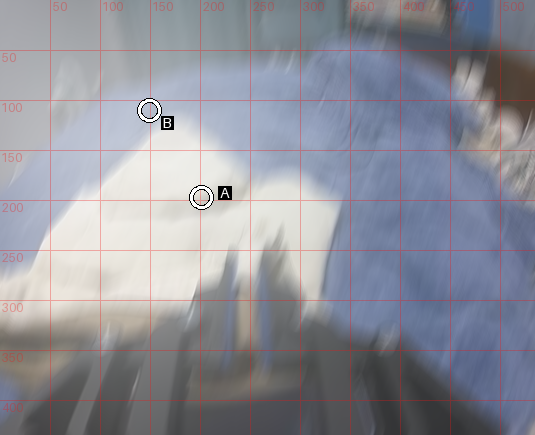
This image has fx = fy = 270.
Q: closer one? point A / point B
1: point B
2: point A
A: 2
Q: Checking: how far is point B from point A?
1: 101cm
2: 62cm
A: 2
